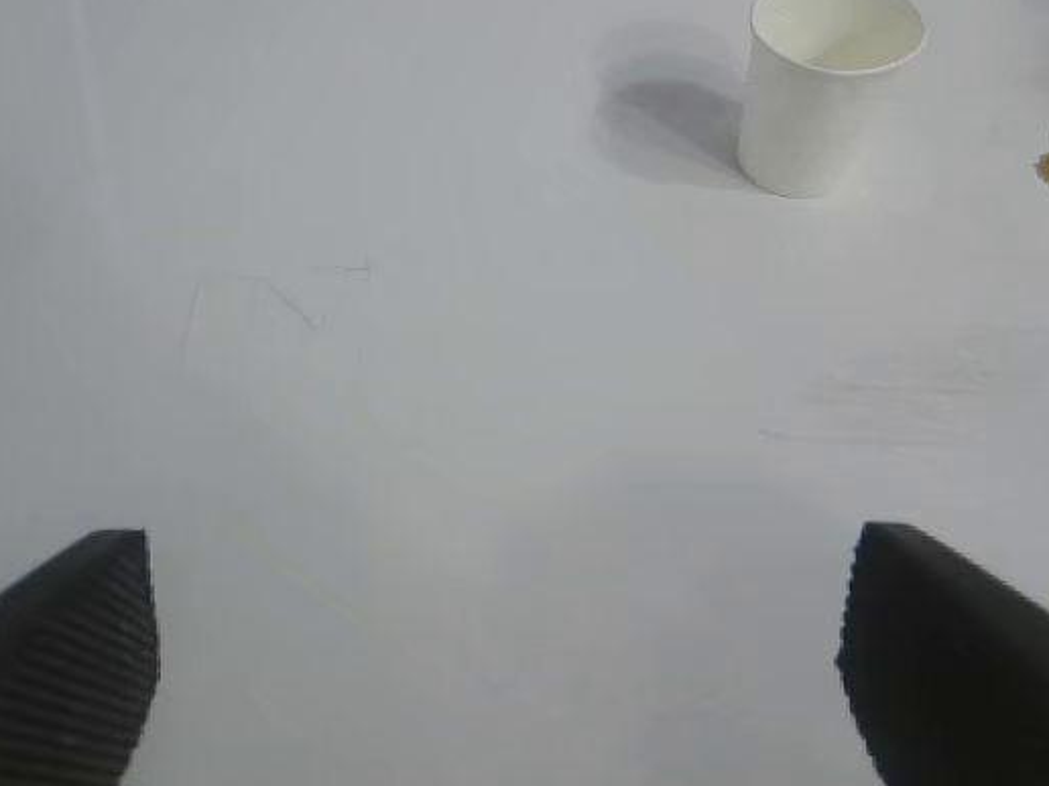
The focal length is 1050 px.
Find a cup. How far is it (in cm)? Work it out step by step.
Pixel: (834, 33)
Opposite edges: (752, 44), (877, 117)
Span in pixels = √((877 - 752)² + (117 - 44)²) = 145 px
Actual span ≈ 6.4 cm
Depth = focal length · actual span / span in pixels = 1050 · 6.4 / 145 = 46.3 cm
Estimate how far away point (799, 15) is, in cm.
49.3
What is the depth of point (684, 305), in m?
0.466
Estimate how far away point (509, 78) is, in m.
0.557
